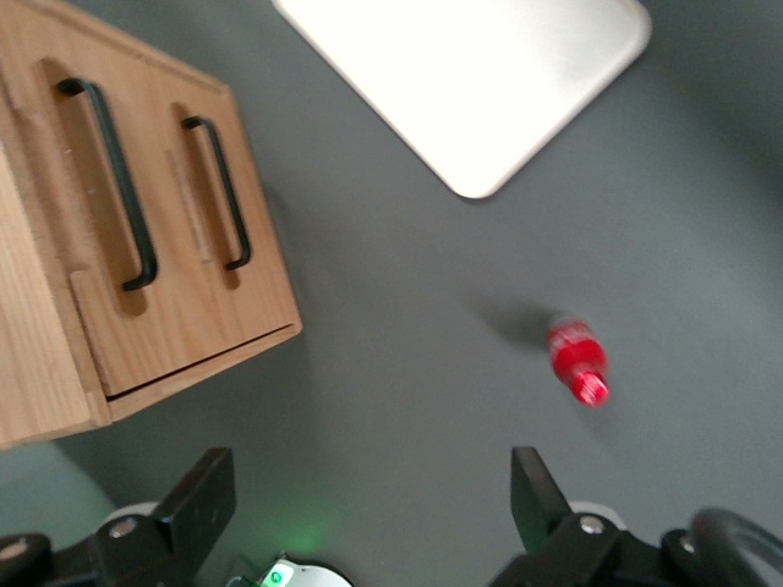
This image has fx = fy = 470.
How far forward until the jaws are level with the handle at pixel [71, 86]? About 23.1 centimeters
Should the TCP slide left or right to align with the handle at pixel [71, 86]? Left
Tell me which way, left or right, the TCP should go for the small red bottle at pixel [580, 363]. Right
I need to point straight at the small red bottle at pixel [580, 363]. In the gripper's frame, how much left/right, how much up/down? Right by 17.4 centimeters / down by 4.5 centimeters
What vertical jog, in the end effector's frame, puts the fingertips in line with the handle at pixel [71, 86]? Up by 18.6 centimeters
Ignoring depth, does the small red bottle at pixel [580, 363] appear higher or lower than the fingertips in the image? Higher
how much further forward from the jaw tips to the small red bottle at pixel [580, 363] About 26.9 centimeters
